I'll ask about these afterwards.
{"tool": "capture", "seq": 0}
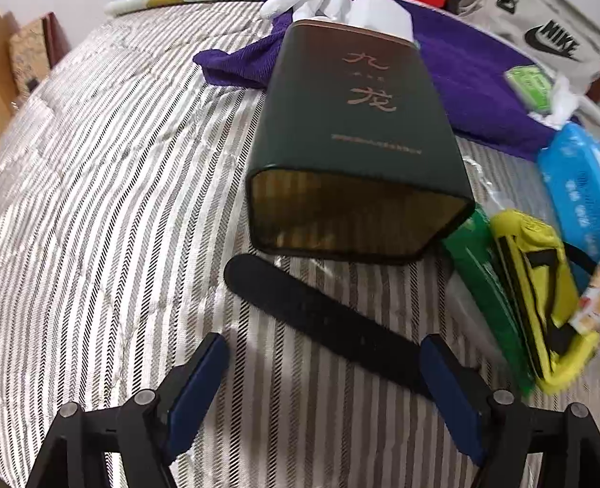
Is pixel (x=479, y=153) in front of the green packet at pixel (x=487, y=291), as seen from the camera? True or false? False
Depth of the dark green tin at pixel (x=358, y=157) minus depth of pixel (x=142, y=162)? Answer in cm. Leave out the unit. -7.1
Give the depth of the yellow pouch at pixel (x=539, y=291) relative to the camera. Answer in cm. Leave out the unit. 11.3
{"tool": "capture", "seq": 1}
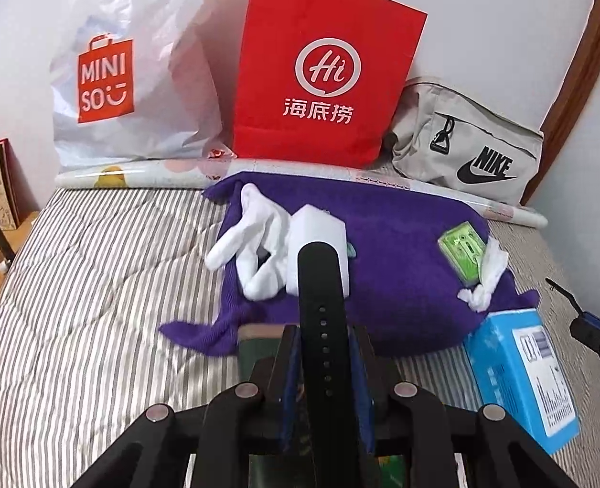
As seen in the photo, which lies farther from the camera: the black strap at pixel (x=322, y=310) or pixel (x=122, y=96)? pixel (x=122, y=96)
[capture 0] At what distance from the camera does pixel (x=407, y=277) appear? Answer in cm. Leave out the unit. 13.9
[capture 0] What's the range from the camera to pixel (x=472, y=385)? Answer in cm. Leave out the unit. 7.0
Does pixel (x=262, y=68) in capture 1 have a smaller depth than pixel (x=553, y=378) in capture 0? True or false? False
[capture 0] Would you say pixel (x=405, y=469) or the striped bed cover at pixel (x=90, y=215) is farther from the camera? striped bed cover at pixel (x=90, y=215)
